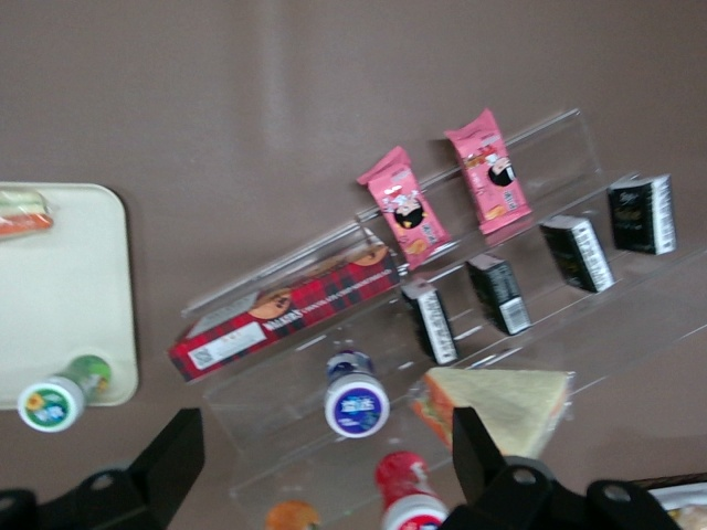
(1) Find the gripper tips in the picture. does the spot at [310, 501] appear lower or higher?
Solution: Lower
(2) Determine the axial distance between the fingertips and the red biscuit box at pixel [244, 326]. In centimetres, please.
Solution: 25.5 cm
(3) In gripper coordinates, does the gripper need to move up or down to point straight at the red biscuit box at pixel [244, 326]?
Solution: Down
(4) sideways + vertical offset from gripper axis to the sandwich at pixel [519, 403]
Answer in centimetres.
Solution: Right 14.3 cm, down 8.6 cm
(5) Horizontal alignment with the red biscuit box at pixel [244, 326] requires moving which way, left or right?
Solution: Left
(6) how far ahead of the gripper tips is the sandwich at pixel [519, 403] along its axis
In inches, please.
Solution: 7.4 in
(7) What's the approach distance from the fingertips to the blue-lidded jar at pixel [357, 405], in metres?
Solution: 0.208 m
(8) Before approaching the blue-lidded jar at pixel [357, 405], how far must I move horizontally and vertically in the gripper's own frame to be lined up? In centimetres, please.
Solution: Right 0.8 cm, down 9.7 cm
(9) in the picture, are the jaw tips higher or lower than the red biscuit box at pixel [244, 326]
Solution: Lower
